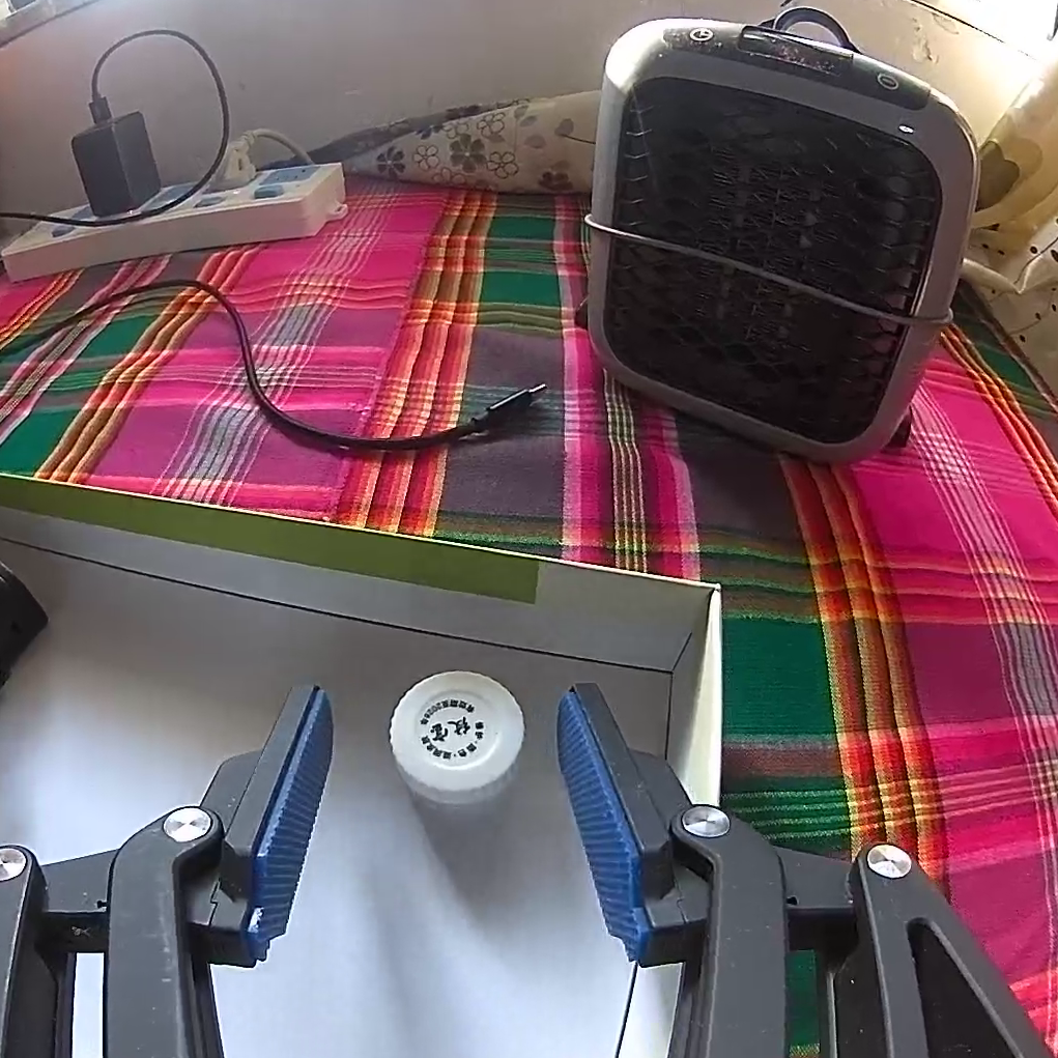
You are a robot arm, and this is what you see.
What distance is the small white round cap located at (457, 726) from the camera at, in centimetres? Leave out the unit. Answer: 12
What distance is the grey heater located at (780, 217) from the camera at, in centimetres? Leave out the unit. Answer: 14
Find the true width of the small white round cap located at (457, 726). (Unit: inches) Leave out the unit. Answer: 1
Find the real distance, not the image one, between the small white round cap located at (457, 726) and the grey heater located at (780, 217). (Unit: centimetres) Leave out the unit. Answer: 16
